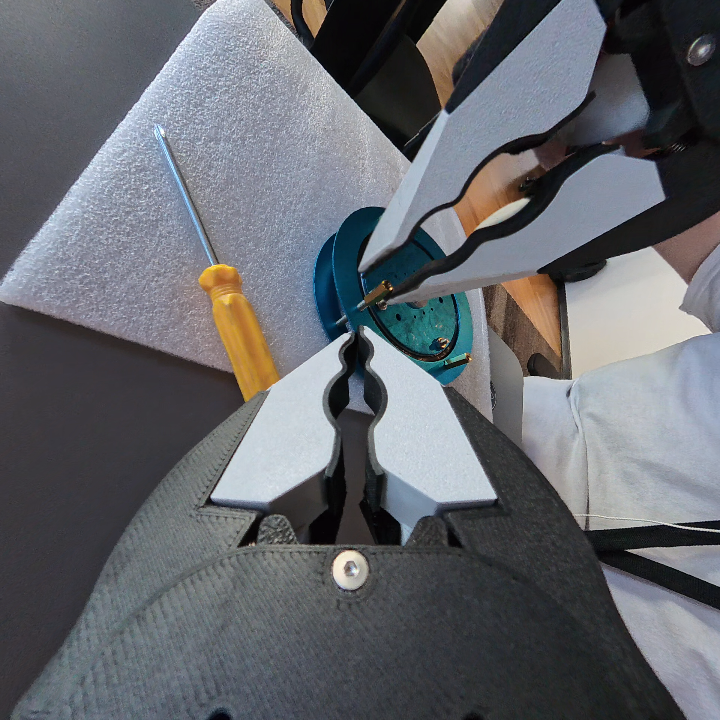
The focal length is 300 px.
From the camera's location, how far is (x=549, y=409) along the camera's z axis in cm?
36.3

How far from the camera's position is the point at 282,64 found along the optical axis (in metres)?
0.215

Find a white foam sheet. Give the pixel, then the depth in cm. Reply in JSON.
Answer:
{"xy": [233, 156], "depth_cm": 16.4}

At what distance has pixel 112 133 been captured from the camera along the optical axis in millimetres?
131

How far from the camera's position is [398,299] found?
144 mm

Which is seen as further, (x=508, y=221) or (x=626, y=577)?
(x=626, y=577)

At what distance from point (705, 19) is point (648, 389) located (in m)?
0.340

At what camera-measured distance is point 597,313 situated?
2504mm

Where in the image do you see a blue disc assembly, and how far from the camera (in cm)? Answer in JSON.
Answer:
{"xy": [424, 323], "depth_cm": 19.0}

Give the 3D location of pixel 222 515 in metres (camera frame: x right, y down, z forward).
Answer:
(-0.028, 0.032, 0.063)

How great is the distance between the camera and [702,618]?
0.226 m

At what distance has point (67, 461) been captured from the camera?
0.097m

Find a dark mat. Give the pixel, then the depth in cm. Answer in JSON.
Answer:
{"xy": [58, 428], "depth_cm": 9.8}

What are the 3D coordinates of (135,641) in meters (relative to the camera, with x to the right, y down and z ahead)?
(-0.032, 0.040, 0.043)

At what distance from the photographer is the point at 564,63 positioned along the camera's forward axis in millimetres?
87

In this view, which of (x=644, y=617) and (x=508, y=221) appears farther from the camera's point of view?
(x=644, y=617)

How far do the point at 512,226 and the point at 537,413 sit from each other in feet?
1.034

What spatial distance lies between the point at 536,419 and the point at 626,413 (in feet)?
0.271

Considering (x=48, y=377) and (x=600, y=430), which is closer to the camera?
(x=48, y=377)

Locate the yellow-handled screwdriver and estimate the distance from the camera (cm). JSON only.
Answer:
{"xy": [233, 323], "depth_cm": 12.4}

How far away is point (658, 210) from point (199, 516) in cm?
16.1
